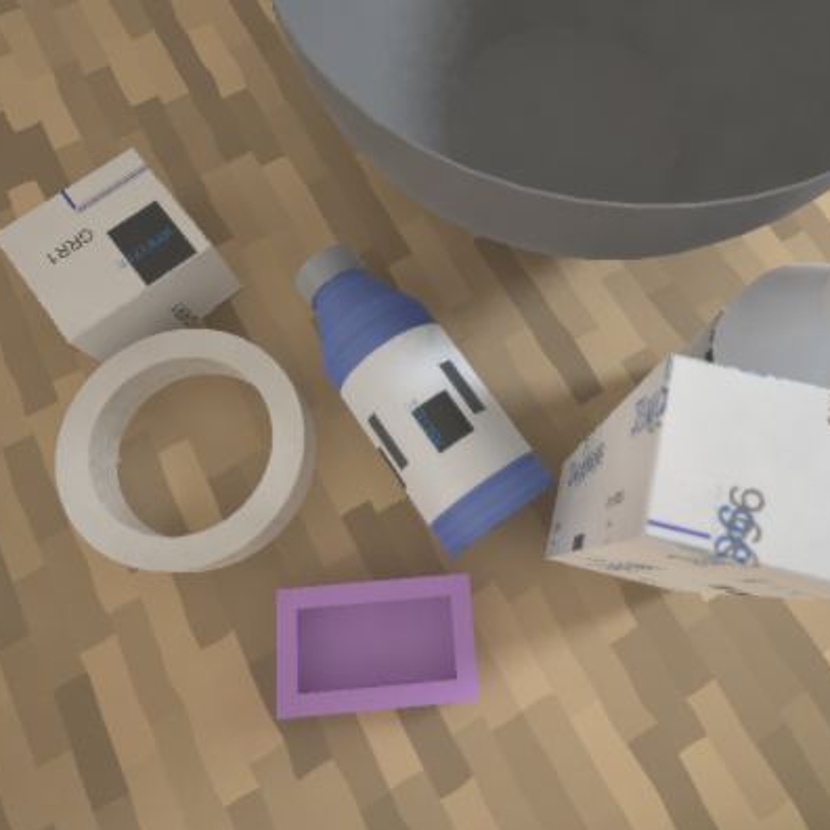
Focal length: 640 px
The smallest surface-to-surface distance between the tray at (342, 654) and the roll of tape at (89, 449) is 2 cm.
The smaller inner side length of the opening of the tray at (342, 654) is 3 cm.
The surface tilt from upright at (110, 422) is 0°.
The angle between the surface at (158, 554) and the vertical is 90°.
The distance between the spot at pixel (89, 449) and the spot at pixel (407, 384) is 14 cm.
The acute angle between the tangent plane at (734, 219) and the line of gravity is 6°.
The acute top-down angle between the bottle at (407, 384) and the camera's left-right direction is 56°.
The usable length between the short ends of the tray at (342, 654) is 6 cm.
